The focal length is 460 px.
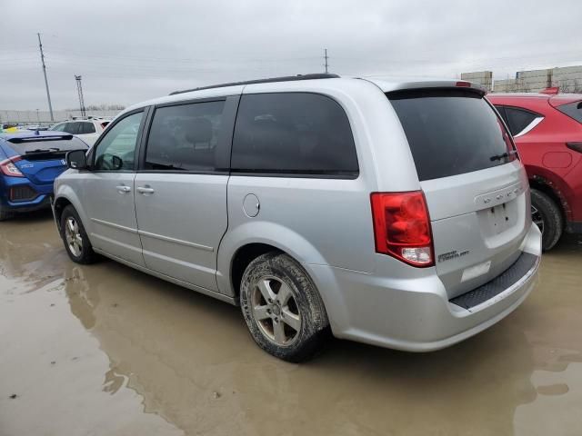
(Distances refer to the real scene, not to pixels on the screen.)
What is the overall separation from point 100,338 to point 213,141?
172 cm

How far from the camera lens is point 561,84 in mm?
33188

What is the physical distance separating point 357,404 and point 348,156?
136 cm

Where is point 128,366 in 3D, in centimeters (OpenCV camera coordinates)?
(-108, 99, 304)

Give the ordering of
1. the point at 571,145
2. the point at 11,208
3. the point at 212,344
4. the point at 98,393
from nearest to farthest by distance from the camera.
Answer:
the point at 98,393 → the point at 212,344 → the point at 571,145 → the point at 11,208

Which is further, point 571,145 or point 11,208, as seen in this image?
point 11,208

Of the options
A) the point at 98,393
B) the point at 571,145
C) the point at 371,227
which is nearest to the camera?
the point at 371,227

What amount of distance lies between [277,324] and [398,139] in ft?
4.51

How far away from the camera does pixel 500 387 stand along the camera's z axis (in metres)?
2.59

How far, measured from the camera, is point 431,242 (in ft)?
7.40

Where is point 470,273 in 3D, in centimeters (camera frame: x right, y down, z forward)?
(96, 30, 245)

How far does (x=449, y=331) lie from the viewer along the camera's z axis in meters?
2.32

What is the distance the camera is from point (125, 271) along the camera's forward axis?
16.2ft

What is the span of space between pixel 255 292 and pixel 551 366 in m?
1.86

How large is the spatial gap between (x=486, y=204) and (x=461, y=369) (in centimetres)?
103

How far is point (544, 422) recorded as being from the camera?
228cm

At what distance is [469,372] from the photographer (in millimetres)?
2742

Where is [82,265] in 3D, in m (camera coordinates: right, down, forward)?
(-2.36, 0.54, 5.18)

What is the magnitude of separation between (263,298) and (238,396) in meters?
0.64

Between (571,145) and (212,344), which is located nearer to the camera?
(212,344)

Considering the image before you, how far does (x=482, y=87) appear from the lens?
316cm

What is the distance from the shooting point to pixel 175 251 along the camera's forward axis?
353cm

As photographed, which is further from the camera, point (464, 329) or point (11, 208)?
point (11, 208)
